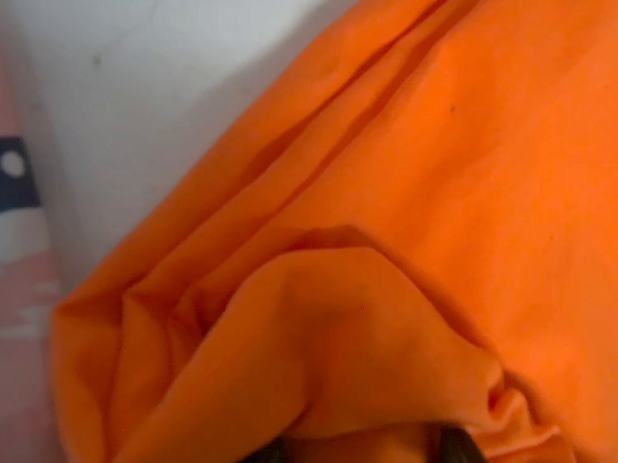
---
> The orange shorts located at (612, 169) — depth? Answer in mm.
103
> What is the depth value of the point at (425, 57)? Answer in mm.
91
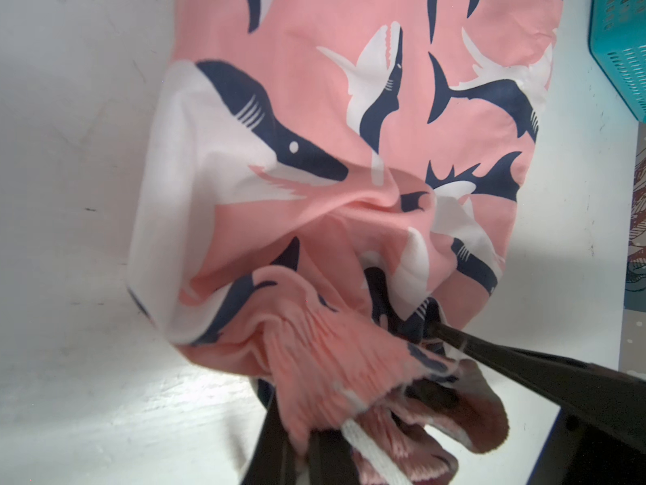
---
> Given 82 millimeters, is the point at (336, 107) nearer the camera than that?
No.
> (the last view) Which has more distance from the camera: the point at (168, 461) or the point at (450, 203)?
point at (450, 203)
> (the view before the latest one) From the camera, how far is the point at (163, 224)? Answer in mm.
88
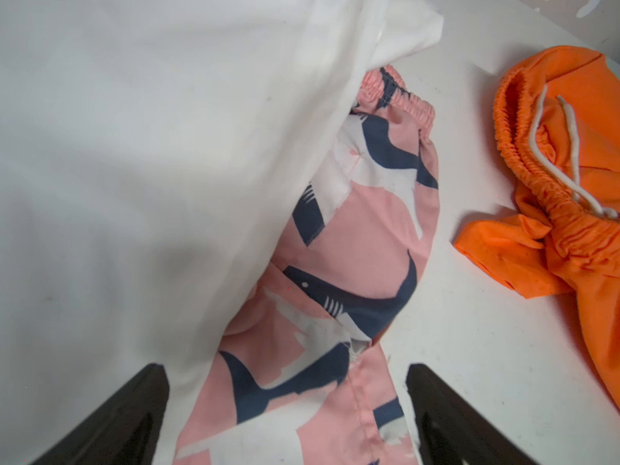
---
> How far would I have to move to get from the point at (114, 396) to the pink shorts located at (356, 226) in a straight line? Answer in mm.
130
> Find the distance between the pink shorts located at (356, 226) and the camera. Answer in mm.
159
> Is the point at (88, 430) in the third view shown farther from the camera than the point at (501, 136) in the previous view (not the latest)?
No.
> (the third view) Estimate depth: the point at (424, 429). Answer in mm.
89
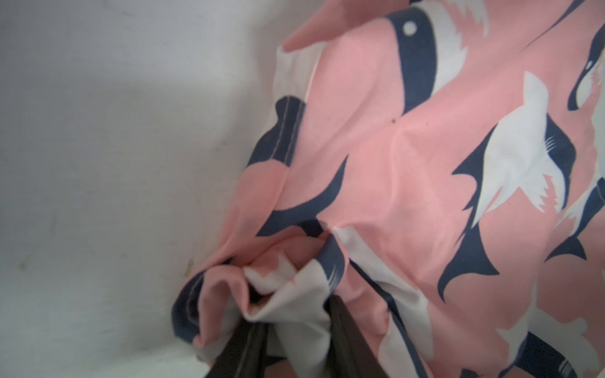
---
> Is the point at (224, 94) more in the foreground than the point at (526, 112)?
Yes.
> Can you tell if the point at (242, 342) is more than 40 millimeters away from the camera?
Yes.
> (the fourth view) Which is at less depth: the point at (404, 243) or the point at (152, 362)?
point at (152, 362)
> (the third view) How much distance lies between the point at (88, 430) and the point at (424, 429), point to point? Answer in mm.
97
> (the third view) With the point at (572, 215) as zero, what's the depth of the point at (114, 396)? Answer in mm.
-144
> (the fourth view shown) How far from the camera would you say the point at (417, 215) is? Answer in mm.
110
